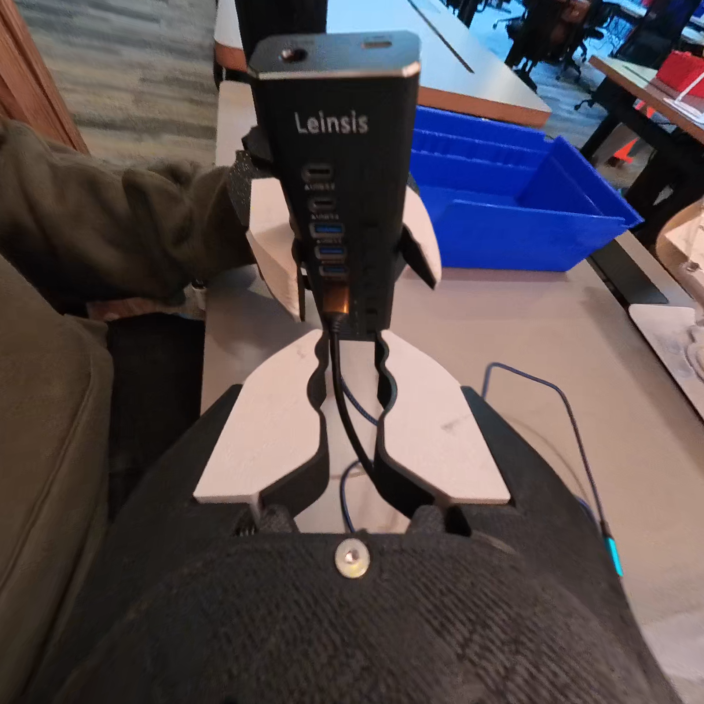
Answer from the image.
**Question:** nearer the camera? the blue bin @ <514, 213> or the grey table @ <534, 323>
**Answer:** the blue bin

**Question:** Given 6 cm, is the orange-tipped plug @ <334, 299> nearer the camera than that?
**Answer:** no

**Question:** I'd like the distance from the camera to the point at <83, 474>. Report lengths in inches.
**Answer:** 7.2 in

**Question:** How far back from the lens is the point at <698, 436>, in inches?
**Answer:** 13.7 in

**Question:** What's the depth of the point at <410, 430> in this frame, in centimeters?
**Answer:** 7.9 cm

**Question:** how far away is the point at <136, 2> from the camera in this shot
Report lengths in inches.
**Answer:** 96.1 in

